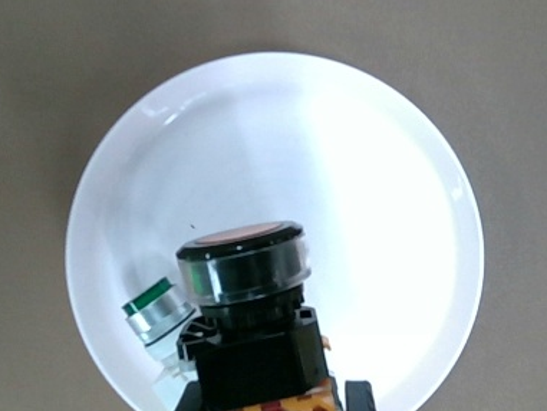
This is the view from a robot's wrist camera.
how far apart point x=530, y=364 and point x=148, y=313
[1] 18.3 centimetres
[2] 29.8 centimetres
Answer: 1
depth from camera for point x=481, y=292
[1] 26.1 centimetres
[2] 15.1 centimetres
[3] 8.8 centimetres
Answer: 1
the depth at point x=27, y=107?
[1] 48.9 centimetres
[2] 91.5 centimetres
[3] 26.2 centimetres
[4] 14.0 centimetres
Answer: 3
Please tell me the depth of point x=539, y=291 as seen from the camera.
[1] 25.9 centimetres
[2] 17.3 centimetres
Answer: 1
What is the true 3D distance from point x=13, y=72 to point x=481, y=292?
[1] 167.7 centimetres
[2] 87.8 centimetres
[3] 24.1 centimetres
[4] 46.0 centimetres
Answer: 3
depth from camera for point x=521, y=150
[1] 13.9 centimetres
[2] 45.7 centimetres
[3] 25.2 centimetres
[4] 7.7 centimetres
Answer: 3
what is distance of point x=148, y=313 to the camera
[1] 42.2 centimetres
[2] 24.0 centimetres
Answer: 2
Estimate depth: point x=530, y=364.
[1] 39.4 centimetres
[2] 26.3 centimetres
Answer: 2
